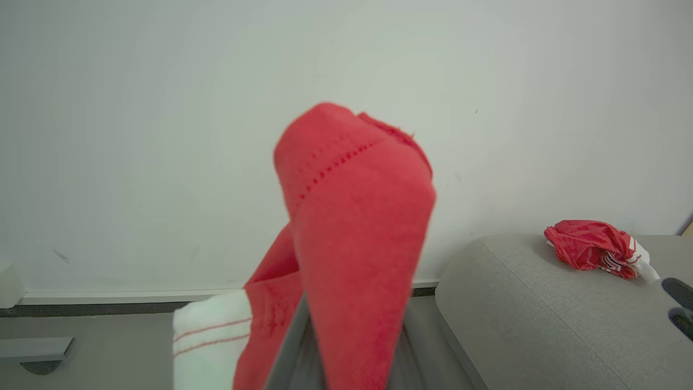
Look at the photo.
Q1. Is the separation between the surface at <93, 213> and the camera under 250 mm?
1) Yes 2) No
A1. 2

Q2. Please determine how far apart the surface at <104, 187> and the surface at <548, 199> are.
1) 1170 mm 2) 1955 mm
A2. 1

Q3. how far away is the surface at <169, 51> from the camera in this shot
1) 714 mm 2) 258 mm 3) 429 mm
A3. 3

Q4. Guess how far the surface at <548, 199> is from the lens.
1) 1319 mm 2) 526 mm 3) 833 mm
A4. 3

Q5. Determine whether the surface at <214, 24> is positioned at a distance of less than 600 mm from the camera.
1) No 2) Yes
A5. 2

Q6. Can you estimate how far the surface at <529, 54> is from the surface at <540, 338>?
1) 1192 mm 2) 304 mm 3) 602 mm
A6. 3

